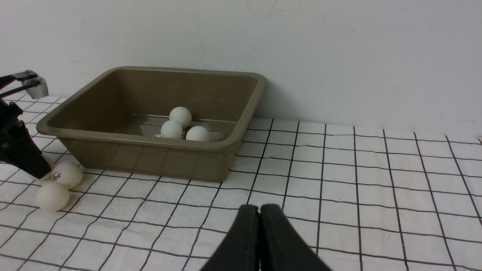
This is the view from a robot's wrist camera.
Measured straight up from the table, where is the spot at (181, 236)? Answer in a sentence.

Measured up from the table, the spot at (181, 236) is at 0.0 in.

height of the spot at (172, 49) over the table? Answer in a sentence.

Relative to the table, the height of the spot at (172, 49) is 5.0 in.

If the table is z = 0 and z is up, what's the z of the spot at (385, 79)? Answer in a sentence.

The spot at (385, 79) is 3.6 in above the table.

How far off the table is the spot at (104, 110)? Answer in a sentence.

Measured up from the table, the spot at (104, 110) is at 1.9 in.

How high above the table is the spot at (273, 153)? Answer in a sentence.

Relative to the table, the height of the spot at (273, 153) is 0.0 in.

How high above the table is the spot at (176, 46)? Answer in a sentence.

Relative to the table, the height of the spot at (176, 46) is 5.3 in.

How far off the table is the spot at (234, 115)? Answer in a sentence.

Measured up from the table, the spot at (234, 115) is at 0.7 in.

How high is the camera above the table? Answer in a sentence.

The lens's height over the table is 13.1 in.

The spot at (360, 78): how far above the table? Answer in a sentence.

Measured up from the table, the spot at (360, 78) is at 3.7 in.

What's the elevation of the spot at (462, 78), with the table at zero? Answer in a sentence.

Relative to the table, the height of the spot at (462, 78) is 4.1 in.

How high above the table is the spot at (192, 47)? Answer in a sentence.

The spot at (192, 47) is 5.2 in above the table.

